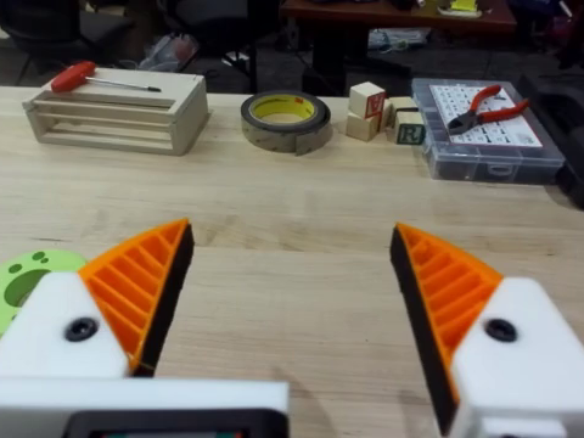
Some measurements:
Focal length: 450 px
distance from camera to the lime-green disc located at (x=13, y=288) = 34.3 cm
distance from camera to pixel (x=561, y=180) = 46.9 cm
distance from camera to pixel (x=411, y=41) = 305.8 cm
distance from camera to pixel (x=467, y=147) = 47.2 cm
